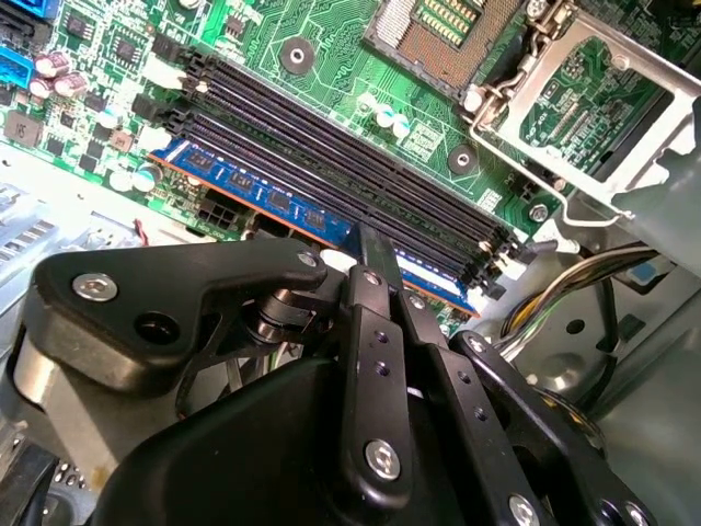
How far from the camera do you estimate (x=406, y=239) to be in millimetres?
185

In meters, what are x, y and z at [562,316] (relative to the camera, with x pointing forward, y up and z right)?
(0.229, -0.029, 0.113)

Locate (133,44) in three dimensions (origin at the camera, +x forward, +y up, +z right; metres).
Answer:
(0.146, 0.074, -0.074)

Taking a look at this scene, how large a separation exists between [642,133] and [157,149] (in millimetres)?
172

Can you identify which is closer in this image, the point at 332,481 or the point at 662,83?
the point at 332,481

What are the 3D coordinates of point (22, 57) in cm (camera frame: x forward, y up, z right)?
(14.3, 6.8, -10.9)

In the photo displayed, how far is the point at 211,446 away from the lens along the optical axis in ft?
0.19

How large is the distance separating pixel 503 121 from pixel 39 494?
0.672 feet

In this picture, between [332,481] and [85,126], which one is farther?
[85,126]

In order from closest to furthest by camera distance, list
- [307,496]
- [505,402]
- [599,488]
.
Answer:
[307,496], [599,488], [505,402]

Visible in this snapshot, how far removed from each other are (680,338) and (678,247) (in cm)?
11.8

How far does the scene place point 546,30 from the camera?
5.91 inches

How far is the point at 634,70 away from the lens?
0.495ft

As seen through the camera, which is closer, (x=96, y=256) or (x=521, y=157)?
(x=96, y=256)

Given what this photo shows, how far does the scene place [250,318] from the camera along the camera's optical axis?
0.355 feet

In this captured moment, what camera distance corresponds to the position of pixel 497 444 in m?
0.08

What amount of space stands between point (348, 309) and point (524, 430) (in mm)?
48

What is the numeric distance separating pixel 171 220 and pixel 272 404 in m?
0.14

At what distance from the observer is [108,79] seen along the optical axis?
15.1 cm

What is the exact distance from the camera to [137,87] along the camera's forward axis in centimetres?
15.3

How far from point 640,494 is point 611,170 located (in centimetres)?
16.8

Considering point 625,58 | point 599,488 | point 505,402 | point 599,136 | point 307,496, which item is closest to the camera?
point 307,496

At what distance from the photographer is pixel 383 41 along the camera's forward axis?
0.492 feet
